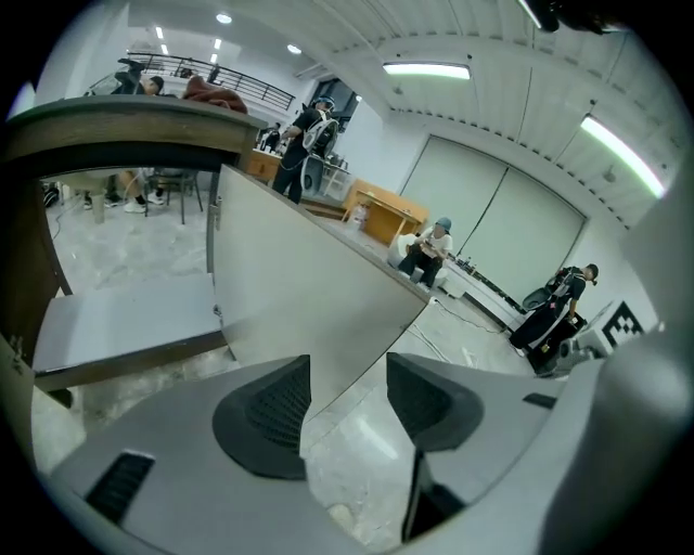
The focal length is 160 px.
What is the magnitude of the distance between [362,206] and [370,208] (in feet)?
0.666

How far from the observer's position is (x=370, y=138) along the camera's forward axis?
3415 millimetres

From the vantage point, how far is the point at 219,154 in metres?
0.196

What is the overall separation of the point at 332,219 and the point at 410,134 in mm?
2653

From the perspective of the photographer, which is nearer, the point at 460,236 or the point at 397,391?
the point at 397,391

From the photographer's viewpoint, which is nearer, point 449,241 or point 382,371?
point 382,371

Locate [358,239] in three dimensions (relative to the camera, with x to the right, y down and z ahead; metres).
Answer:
(0.125, -0.615, 2.782)

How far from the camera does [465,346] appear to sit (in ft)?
4.453

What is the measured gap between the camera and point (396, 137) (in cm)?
307.0

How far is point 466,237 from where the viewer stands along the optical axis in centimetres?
272.7

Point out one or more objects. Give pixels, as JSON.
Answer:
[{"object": "panel", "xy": [304, 292]}]

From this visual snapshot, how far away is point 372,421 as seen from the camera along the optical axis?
55.7 cm

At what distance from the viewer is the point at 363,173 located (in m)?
3.689

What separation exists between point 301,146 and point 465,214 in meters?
2.984

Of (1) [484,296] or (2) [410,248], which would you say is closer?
(2) [410,248]

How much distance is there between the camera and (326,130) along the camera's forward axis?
4.723 ft

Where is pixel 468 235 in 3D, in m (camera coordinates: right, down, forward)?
(2.248, -0.743, 2.699)

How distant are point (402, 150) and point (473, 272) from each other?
2.983 meters
